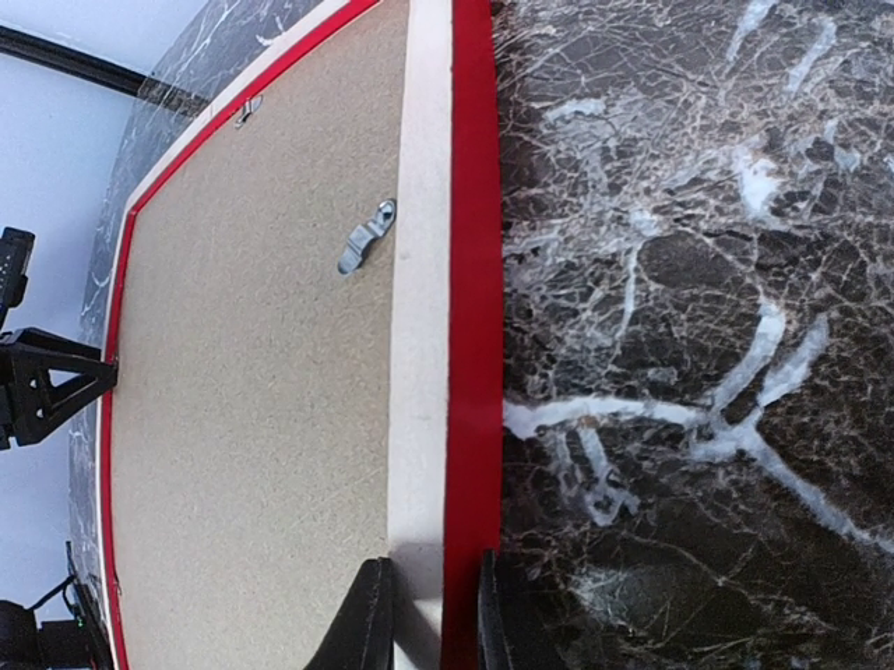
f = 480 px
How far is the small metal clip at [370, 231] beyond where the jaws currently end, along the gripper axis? about 63 mm
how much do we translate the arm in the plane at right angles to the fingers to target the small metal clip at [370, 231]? left by 18 mm, then up by 59 mm
